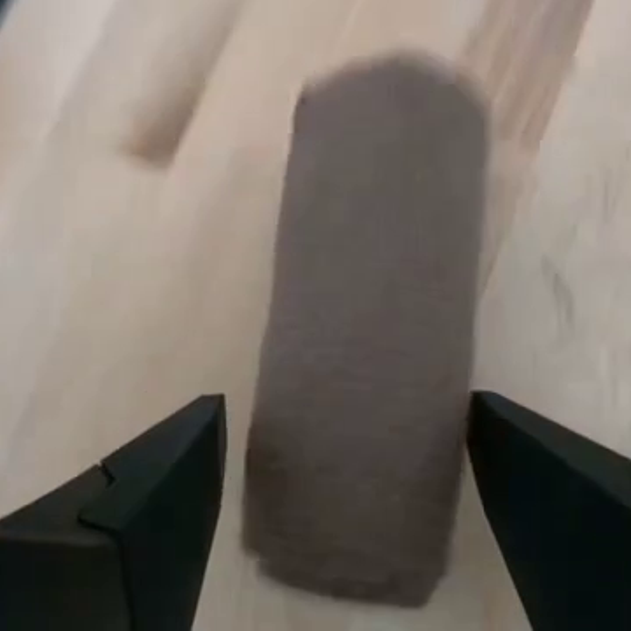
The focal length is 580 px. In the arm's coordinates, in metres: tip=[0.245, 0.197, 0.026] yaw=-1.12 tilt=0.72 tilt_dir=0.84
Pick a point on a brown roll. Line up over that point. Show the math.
Brown roll: pixel (367, 333)
Going straight down, the gripper lands at: (349, 422)
Gap right in the picture ~ 0.004 m
Gap up in the picture ~ 0.018 m
Picture right, in the arm's axes = (cos(yaw), sin(yaw)) = (cos(-1.12), sin(-1.12)) = (0.436, -0.900)
Picture up, in the arm's axes = (-sin(yaw), cos(yaw)) = (0.900, 0.436)
Move = gap right * picture right + gap up * picture up = 0.004 * (0.436, -0.900) + 0.018 * (0.900, 0.436) = (0.018, 0.004) m
New position = tip + move = (0.245, 0.197) + (0.018, 0.004) = (0.263, 0.201) m
Distance to move = sqrt(0.018**2 + 0.004**2) = 0.018 m
Lined up to begin with (within 0.02 m)? 0.018 < 0.02, so yes
